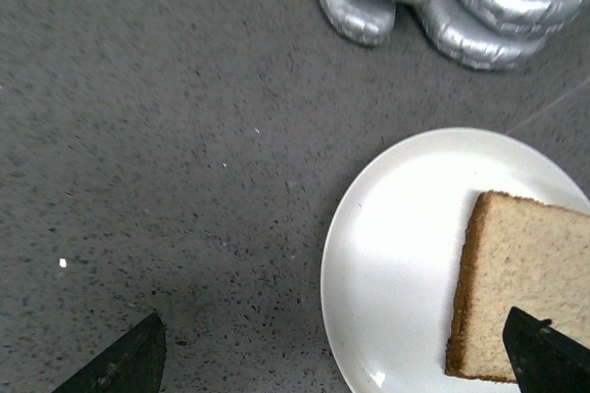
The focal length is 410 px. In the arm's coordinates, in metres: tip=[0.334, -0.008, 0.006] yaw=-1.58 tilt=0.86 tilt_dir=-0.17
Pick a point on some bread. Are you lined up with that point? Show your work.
Bread: pixel (542, 259)
Spot straight below the gripper: (266, 354)
Error right in the picture ≈ 0.154 m
Error up in the picture ≈ 0.055 m
Picture right, in the arm's axes = (cos(yaw), sin(yaw)) = (cos(-1.58), sin(-1.58)) = (-0.009, -1.000)
Picture up, in the arm's axes = (-sin(yaw), cos(yaw)) = (1.000, -0.009)
Move = error right × picture right + error up × picture up = 0.154 × (-0.009, -1.000) + 0.055 × (1.000, -0.009) = (0.054, -0.154) m
New position = tip + move = (0.334, -0.008) + (0.054, -0.154) = (0.388, -0.162) m
Distance to move = √(0.054² + (-0.154)²) = 0.163 m
Lined up (within 0.02 m)? 0.163 ≥ 0.02, so no
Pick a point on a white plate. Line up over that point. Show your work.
White plate: pixel (390, 264)
Spot straight below the gripper: (266, 354)
Error right in the picture ≈ 0.068 m
Error up in the picture ≈ 0.051 m
Picture right, in the arm's axes = (cos(yaw), sin(yaw)) = (cos(-1.58), sin(-1.58)) = (-0.009, -1.000)
Picture up, in the arm's axes = (-sin(yaw), cos(yaw)) = (1.000, -0.009)
Move = error right × picture right + error up × picture up = 0.068 × (-0.009, -1.000) + 0.051 × (1.000, -0.009) = (0.050, -0.068) m
New position = tip + move = (0.334, -0.008) + (0.050, -0.068) = (0.384, -0.076) m
Distance to move = √(0.050² + (-0.068)²) = 0.084 m
Lined up before the move (within 0.02 m)? 0.084 ≥ 0.02, so no
